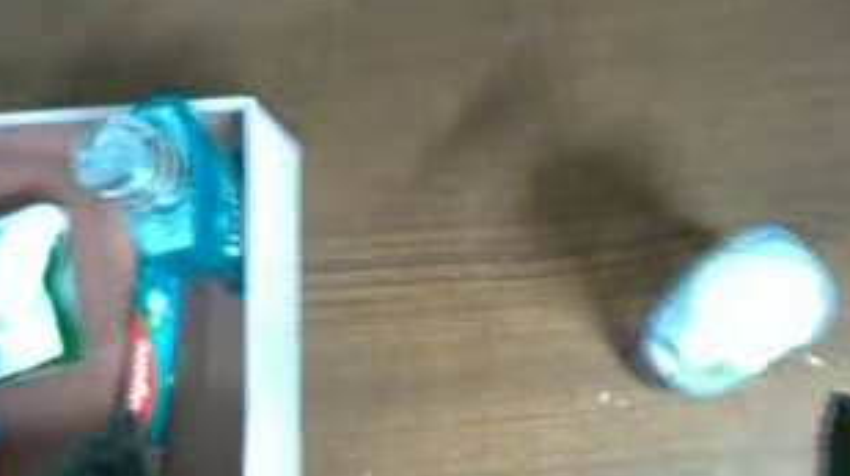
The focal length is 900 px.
Q1. If the image were flipped left-to-right, on which side of the small bottle near (x=744, y=309) would the teal-capped bottle near (x=149, y=160) be, right or left?
A1. Right.

Q2. In the camera image, which way should you not move to go from the small bottle near (x=744, y=309) toward the teal-capped bottle near (x=149, y=160), left or right?
A2. Right.

